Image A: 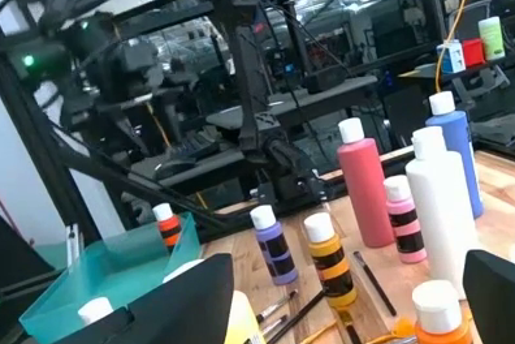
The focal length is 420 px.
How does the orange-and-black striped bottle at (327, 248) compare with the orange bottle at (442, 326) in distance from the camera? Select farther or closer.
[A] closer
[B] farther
[B] farther
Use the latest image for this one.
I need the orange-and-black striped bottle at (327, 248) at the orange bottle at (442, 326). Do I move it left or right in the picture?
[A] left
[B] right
[B] right
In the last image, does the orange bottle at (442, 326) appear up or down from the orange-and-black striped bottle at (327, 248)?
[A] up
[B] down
[B] down
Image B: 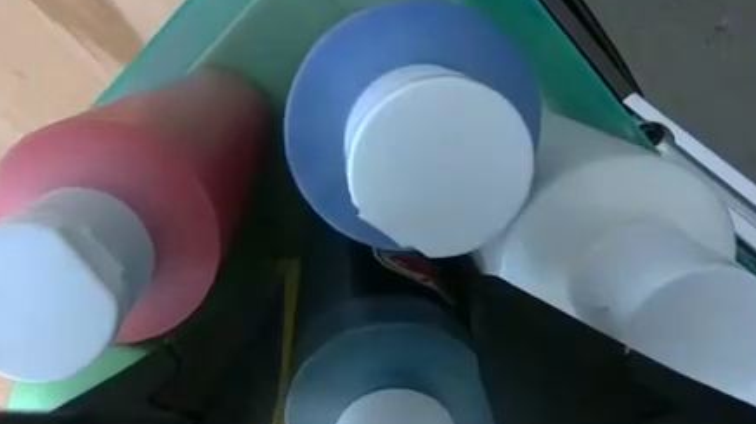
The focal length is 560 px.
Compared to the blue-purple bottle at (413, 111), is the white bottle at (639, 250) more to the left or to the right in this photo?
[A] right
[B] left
[A] right
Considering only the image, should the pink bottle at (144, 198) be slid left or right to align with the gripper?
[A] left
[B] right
[B] right
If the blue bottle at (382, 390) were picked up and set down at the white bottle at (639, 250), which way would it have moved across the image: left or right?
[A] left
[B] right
[B] right
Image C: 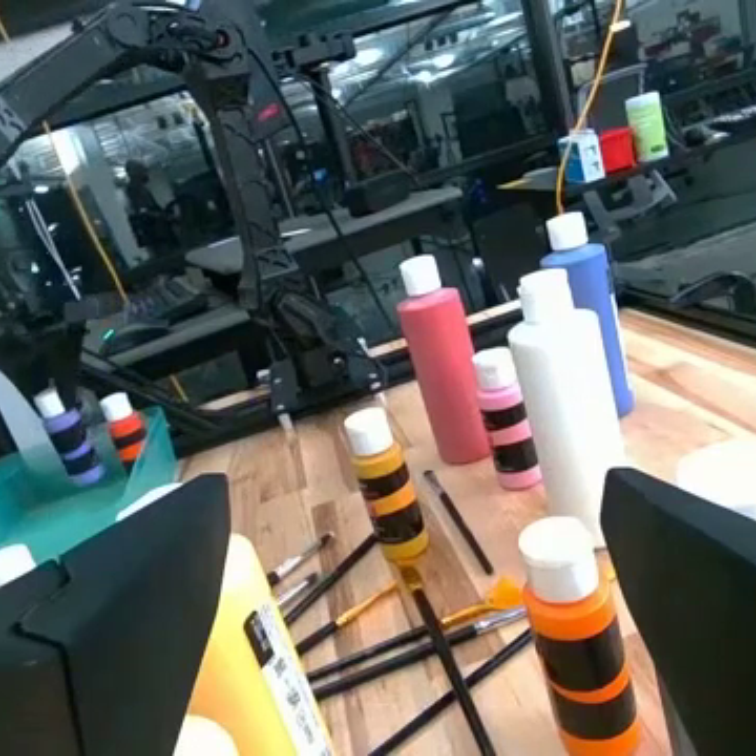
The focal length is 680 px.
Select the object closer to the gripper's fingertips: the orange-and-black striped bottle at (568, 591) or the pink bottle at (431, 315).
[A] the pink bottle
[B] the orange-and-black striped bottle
[B] the orange-and-black striped bottle
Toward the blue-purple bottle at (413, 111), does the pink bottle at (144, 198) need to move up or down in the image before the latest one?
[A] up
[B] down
[A] up
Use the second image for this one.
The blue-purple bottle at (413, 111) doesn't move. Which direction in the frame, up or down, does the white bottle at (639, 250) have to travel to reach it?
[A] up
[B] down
[A] up
